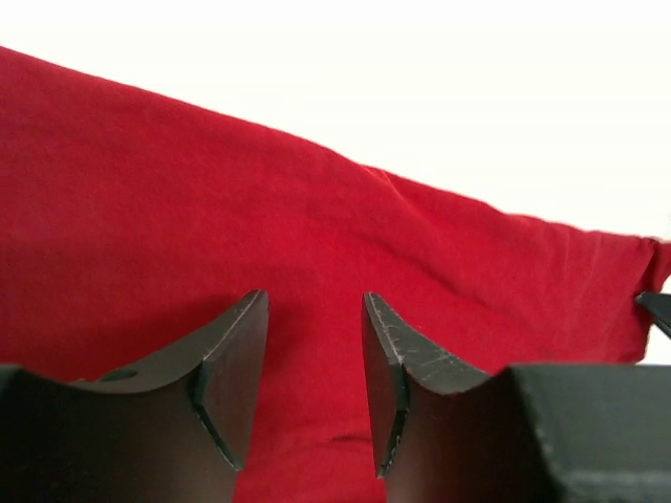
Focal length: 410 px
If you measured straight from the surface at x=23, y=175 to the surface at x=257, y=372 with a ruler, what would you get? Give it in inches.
Around 3.6 in, point to point.
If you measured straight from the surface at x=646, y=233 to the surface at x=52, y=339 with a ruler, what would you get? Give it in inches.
Around 20.4 in, point to point.
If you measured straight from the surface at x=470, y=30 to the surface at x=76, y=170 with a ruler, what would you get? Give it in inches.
Around 8.3 in, point to point.
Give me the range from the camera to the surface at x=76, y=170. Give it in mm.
I'd say 128 mm.
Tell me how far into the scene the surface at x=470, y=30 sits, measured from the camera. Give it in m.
Maybe 0.226 m.
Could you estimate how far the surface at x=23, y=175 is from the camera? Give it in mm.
The camera is 121 mm from the surface at x=23, y=175.
